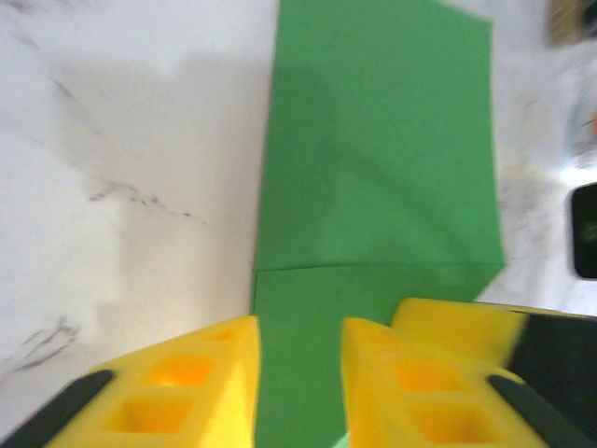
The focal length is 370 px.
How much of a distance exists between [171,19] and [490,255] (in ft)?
0.685

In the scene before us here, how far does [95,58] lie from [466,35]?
153mm

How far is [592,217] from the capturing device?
0.153m

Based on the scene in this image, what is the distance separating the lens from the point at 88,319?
87 mm

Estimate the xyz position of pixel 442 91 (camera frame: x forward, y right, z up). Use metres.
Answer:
(0.158, 0.063, 0.057)

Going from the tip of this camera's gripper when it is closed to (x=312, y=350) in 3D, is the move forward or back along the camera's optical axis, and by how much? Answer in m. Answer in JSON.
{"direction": "forward", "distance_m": 0.042}

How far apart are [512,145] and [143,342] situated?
0.215m

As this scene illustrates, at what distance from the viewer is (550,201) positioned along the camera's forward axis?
26.7cm

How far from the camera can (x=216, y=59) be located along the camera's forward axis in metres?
0.094

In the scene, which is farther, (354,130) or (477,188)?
(477,188)

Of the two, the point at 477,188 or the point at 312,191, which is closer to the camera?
the point at 312,191

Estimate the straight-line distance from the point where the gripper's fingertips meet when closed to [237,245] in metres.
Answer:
0.032

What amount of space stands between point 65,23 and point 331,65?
0.242 ft

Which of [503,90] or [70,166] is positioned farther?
[503,90]

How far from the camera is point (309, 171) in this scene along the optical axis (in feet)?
0.394

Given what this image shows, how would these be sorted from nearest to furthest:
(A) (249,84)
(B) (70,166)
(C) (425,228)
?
(B) (70,166)
(A) (249,84)
(C) (425,228)

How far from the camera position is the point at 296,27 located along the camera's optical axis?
4.20 inches

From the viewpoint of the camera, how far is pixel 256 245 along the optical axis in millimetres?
113

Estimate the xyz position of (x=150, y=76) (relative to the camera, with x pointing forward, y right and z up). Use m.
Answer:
(0.085, -0.034, 0.034)

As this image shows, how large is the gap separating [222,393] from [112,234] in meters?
0.050

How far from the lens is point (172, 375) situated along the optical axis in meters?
0.071

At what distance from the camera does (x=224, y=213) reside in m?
0.104

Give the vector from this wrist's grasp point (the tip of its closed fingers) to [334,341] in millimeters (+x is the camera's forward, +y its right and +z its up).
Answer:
(49, 14, -17)

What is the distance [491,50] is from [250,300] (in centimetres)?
16.5

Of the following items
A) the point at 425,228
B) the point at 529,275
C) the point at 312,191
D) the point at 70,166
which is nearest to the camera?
the point at 70,166

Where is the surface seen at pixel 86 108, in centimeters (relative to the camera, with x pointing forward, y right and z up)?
(7.9, -4.6, 2.5)

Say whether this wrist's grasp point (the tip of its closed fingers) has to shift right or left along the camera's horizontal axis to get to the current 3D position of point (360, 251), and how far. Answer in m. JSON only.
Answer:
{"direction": "right", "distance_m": 0.024}
